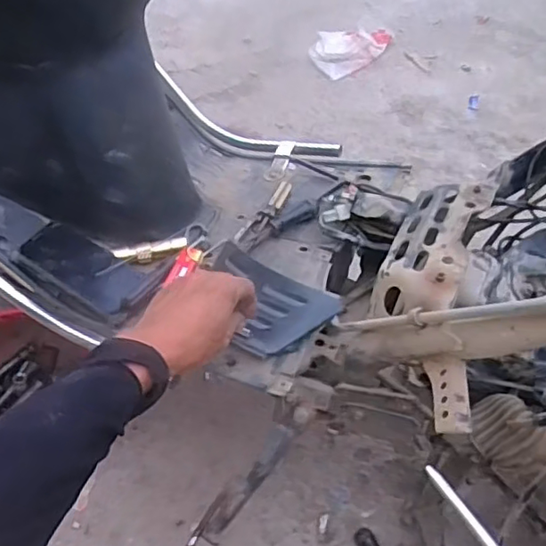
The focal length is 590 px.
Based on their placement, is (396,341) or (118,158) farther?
(118,158)

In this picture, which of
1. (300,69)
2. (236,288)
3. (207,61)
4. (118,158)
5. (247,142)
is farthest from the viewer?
(207,61)

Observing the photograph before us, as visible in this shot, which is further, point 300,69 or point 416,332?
point 300,69

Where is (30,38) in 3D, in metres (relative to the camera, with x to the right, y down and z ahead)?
(-0.253, -0.245, 0.613)

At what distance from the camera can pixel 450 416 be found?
1.630 ft

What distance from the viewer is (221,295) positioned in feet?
1.76

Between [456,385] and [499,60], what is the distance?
133.7cm

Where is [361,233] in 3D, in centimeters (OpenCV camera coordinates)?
(11.6, -5.1, 77.2)

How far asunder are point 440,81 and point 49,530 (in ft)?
4.78

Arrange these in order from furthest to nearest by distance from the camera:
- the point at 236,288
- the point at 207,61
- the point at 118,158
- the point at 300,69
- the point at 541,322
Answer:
1. the point at 207,61
2. the point at 300,69
3. the point at 118,158
4. the point at 236,288
5. the point at 541,322

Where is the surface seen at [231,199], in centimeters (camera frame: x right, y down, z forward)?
(-6.2, -11.0, 87.6)

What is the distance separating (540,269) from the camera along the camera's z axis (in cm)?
60.7

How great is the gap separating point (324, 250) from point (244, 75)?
41.60 inches

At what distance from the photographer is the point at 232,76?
5.453 ft

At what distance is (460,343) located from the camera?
0.52 metres

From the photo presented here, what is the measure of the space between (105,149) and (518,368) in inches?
21.01

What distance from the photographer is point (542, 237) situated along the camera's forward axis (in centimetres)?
66.6

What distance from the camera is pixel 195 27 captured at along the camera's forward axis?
1874 millimetres

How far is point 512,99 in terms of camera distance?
4.782ft

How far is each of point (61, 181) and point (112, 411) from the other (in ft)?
1.36

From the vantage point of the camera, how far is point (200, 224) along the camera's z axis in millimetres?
823

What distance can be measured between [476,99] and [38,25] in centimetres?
116.7

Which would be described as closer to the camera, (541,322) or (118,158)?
(541,322)
